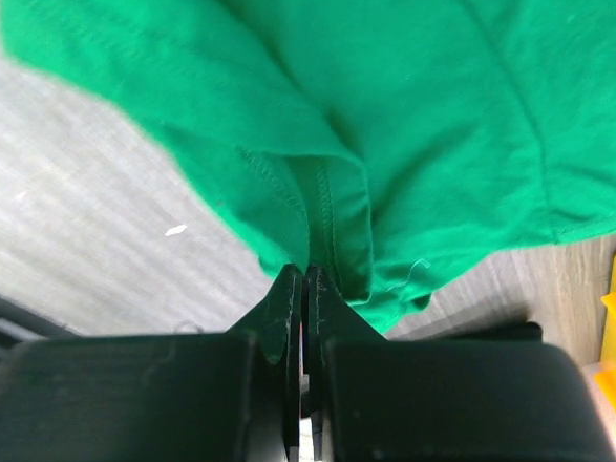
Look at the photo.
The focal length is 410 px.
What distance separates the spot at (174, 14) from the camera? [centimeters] The camera is 11.3 cm from the spot at (174, 14).
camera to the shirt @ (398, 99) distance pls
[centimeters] Around 13.9 cm.
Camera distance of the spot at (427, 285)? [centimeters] Roughly 20.5 cm.
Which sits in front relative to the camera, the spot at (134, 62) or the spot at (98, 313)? The spot at (134, 62) is closer to the camera.
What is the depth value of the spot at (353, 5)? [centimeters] It's 11.7 cm away.
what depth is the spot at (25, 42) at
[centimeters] Approximately 11.6 cm.
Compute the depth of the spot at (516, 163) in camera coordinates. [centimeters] Somewhere near 15.0 cm.
